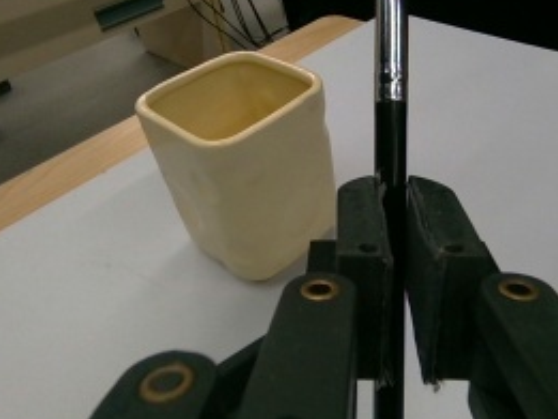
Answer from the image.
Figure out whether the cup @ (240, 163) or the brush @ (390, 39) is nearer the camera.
the brush
